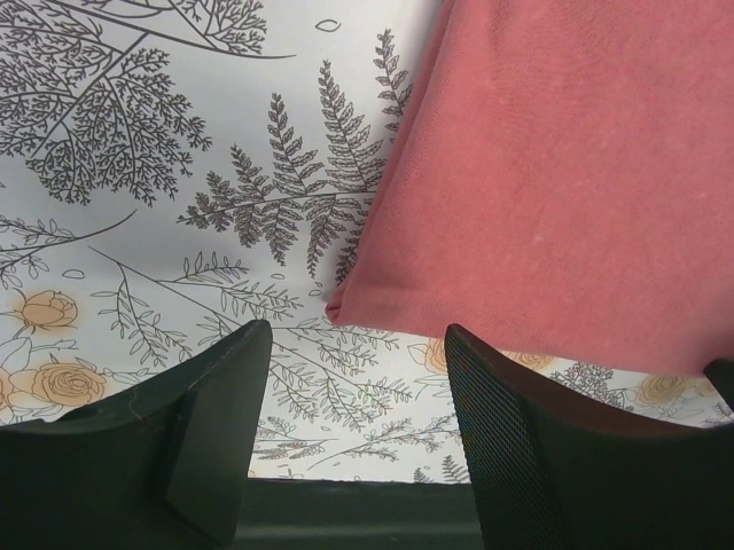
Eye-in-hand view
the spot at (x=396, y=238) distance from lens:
158 mm.
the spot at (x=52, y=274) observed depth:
156 mm.
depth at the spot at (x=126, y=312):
171 mm.
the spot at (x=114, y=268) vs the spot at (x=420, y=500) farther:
The spot at (x=420, y=500).
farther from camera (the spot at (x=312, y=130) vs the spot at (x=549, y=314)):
The spot at (x=549, y=314).
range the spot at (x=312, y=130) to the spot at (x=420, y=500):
250 mm.
